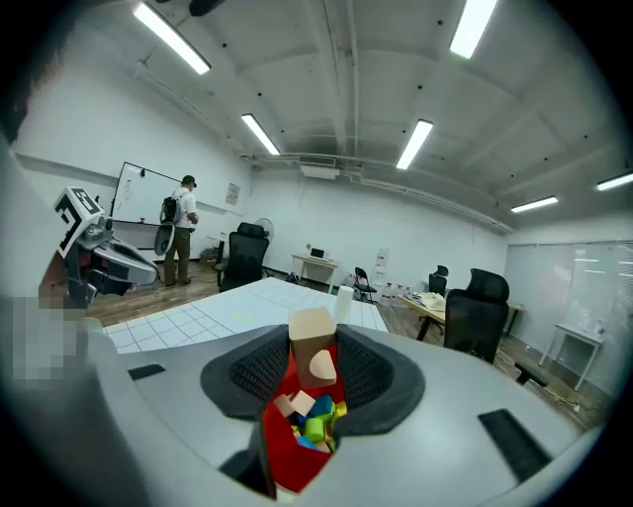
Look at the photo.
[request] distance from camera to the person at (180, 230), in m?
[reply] 1.73 metres.
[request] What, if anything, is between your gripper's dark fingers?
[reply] A tan block is between my gripper's fingers.
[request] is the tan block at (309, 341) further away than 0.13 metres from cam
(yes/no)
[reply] No.
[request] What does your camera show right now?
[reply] My camera shows a white-walled room with office chairs, desks and a person wearing a backpack, with a tan block and a red container of colorful blocks in front of me.
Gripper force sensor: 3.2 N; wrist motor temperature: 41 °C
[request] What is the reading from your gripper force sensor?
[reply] 3.2 N
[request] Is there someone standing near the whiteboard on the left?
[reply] Yes, someone is standing near the whiteboard on the left.
